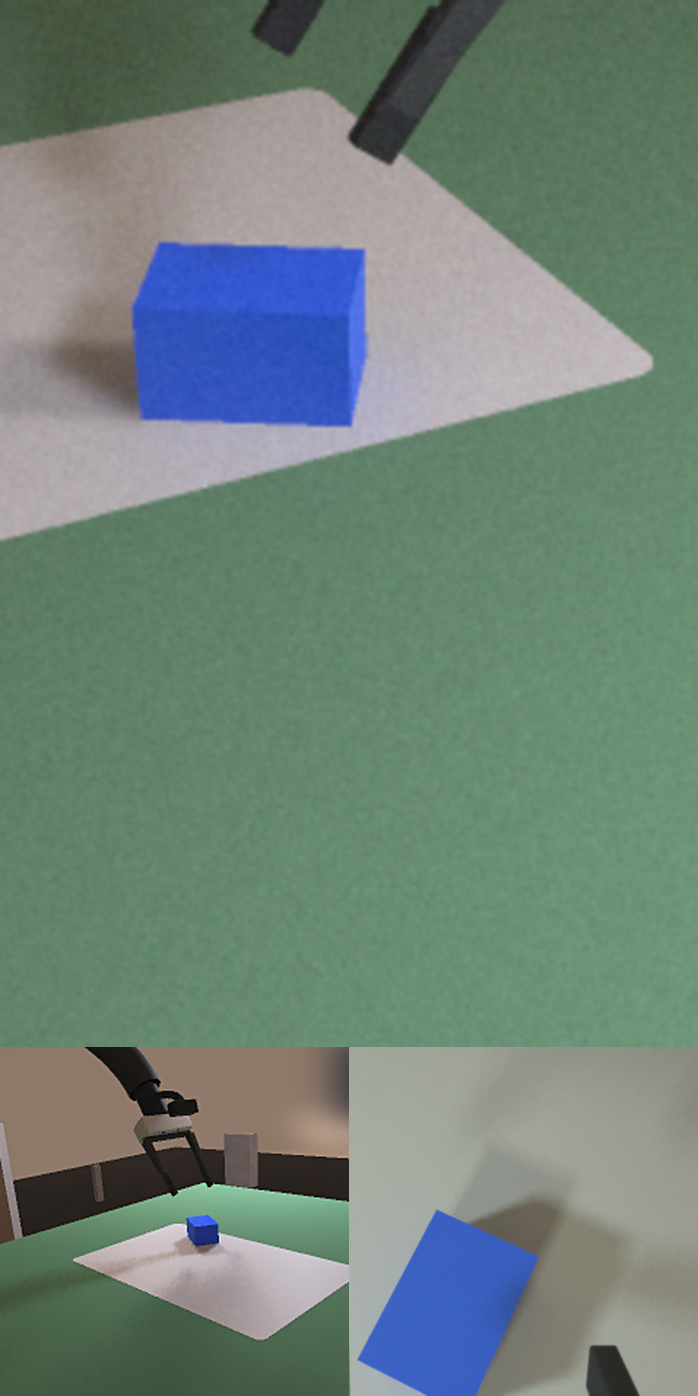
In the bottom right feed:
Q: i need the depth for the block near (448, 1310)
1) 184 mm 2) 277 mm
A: 1
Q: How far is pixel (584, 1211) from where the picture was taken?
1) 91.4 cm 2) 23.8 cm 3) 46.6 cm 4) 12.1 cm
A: 2
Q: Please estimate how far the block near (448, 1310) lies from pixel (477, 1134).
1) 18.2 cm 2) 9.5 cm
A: 2
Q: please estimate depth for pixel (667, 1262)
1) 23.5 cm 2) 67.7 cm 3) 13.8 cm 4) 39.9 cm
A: 1
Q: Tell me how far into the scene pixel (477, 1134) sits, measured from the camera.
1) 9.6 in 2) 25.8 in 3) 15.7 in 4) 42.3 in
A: 1
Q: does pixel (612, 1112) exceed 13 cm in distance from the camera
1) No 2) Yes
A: 2
